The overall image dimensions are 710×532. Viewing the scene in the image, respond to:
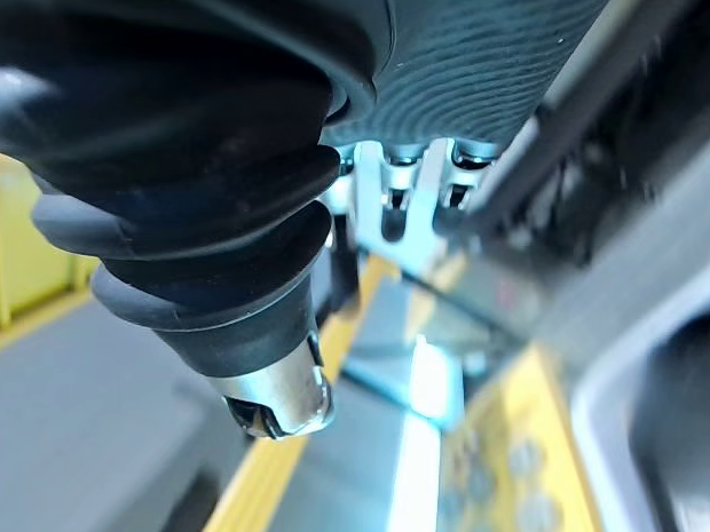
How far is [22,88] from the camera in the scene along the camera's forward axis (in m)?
0.04

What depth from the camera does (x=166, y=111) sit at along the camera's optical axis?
0.04m

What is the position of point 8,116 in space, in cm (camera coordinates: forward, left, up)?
(4.0, 4.1, 1.8)

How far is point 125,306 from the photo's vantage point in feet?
0.23

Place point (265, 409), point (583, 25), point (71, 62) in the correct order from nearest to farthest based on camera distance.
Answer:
1. point (71, 62)
2. point (583, 25)
3. point (265, 409)

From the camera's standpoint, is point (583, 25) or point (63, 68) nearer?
point (63, 68)

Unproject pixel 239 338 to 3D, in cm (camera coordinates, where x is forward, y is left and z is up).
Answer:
(8.3, 2.8, -1.8)

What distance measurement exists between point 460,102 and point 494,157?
0.05 meters

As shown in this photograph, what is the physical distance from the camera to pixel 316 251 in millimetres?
83

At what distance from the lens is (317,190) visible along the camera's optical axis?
0.07m

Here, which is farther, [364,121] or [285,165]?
[364,121]

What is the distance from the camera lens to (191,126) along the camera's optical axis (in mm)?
45

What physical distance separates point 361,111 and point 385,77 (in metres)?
0.01

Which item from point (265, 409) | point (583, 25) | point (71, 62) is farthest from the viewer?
point (265, 409)

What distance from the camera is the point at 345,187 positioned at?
5.98 inches

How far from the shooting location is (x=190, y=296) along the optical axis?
2.78 inches

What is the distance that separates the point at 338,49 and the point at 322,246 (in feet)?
0.14

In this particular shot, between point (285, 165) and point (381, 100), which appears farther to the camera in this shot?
point (381, 100)

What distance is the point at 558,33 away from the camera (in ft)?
0.23

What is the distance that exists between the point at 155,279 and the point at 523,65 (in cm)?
9.2

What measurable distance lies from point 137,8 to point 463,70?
65mm

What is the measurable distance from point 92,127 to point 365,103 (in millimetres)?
45

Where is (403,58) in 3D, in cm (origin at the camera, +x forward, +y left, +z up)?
(7.2, -1.0, 4.2)
